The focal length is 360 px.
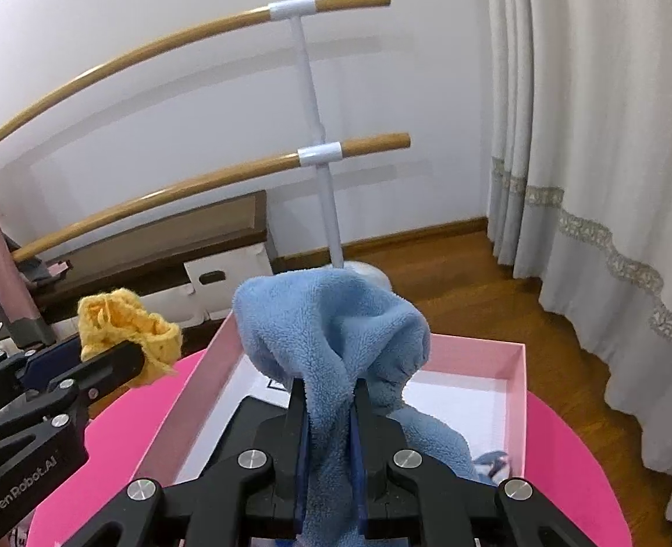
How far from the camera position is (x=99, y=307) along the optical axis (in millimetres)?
141

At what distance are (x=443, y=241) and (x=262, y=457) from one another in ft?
5.798

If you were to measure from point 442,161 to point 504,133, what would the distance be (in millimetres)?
354

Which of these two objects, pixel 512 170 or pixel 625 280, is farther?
pixel 512 170

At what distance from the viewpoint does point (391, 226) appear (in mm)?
1709

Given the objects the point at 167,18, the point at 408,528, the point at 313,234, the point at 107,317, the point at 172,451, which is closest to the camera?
the point at 408,528

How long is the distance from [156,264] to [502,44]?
4.847 ft

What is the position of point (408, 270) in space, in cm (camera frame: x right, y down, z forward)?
(32.5, -1.5, 160.4)

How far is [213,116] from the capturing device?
4.051 feet

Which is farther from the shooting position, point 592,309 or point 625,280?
point 592,309

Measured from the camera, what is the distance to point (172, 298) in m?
1.265

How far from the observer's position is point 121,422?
323 mm

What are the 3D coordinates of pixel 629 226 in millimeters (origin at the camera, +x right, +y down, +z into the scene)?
(809, -145, 739)

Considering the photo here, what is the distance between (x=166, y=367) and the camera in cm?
16.0

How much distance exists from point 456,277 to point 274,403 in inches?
52.80

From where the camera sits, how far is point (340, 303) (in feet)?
0.396

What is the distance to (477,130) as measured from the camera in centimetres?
146.4

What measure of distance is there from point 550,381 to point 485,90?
1213mm

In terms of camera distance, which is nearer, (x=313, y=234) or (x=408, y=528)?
(x=408, y=528)

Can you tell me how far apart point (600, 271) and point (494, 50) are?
858mm

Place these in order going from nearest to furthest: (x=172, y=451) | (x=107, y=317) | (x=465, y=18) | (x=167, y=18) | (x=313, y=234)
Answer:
(x=107, y=317)
(x=172, y=451)
(x=167, y=18)
(x=465, y=18)
(x=313, y=234)

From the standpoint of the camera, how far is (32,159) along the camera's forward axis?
3.602 feet

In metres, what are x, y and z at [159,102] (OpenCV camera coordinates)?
(-0.666, -0.667, 1.146)
